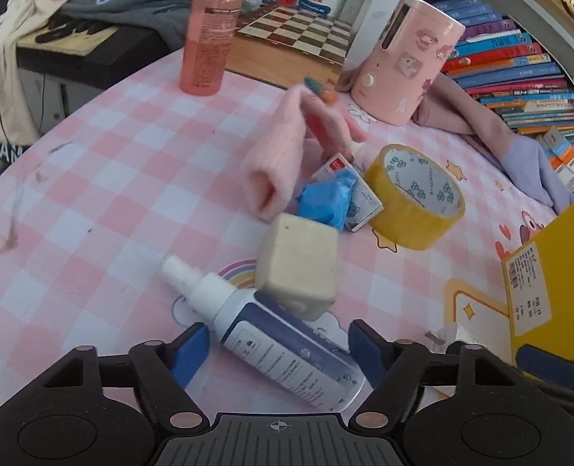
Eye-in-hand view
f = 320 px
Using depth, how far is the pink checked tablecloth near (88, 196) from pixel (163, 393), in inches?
6.7 inches
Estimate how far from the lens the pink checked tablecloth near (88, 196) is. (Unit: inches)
7.3 inches
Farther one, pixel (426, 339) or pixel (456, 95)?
Pixel (456, 95)
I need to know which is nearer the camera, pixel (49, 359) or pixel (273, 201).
Pixel (49, 359)
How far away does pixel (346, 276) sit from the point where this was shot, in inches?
8.4 inches
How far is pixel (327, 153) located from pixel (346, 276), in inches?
3.7 inches
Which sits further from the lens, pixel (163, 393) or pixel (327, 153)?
Pixel (327, 153)
